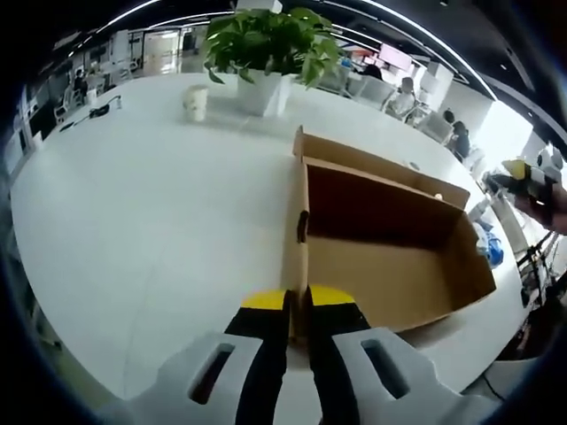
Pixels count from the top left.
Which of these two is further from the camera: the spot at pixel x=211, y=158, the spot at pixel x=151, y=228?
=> Of the spot at pixel x=211, y=158 and the spot at pixel x=151, y=228, the one farther from the camera is the spot at pixel x=211, y=158.
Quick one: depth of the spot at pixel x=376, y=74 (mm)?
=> The camera sees the spot at pixel x=376, y=74 at a depth of 1722 mm.
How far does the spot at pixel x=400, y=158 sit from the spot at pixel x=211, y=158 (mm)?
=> The spot at pixel x=211, y=158 and the spot at pixel x=400, y=158 sit about 498 mm from each other.
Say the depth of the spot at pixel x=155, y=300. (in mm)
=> The distance from the camera to the spot at pixel x=155, y=300 is 138 mm.
